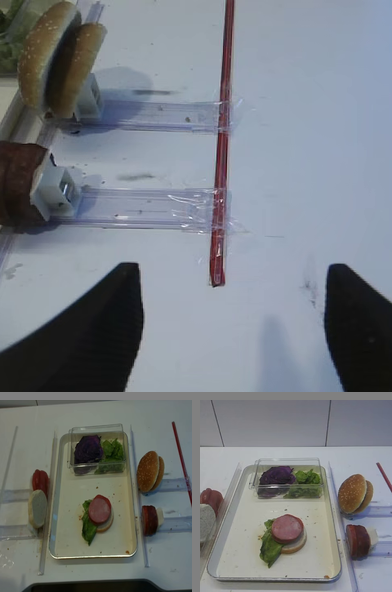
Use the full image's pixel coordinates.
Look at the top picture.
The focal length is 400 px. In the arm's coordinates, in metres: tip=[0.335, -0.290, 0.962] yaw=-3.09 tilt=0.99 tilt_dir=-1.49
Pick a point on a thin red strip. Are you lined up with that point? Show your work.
Thin red strip: at (222, 163)
Going straight down, the gripper lands at: (244, 384)
Gap right in the picture ≈ -0.017 m
Gap up in the picture ≈ 0.183 m
Picture right, in the arm's axes = (cos(yaw), sin(yaw)) = (cos(-3.09), sin(-3.09)) = (-0.999, -0.052)
Picture up, in the arm's axes = (-sin(yaw), cos(yaw)) = (0.052, -0.999)
Move = gap right × picture right + gap up × picture up = -0.017 × (-0.999, -0.052) + 0.183 × (0.052, -0.999) = (0.026, -0.182) m
Goal = tip + move = (0.335, -0.290) + (0.026, -0.182) = (0.361, -0.472) m
Distance to move = √(0.026² + (-0.182)²) = 0.184 m
Lined up (within 0.02 m)? 0.184 ≥ 0.02, so no
